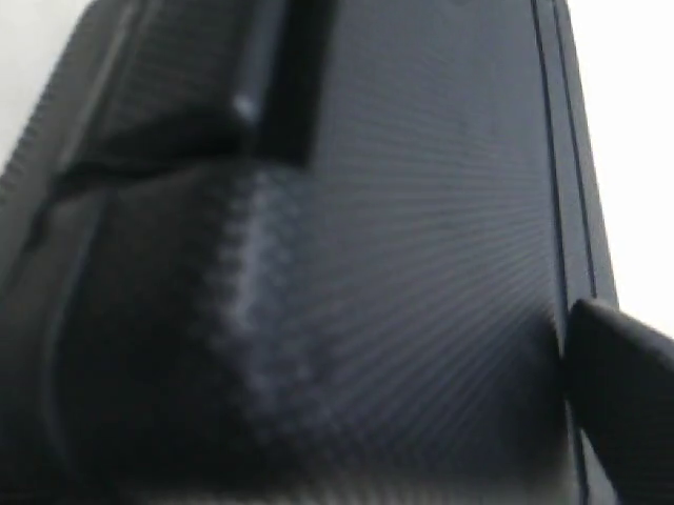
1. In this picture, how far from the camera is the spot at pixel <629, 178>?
I'd say 12 in.
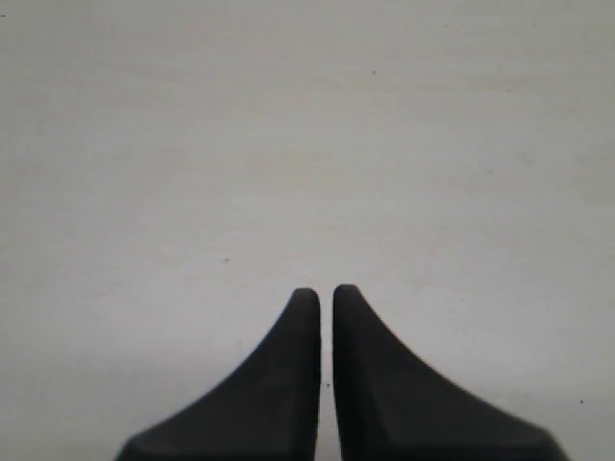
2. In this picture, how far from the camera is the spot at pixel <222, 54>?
I'd say 15 in.
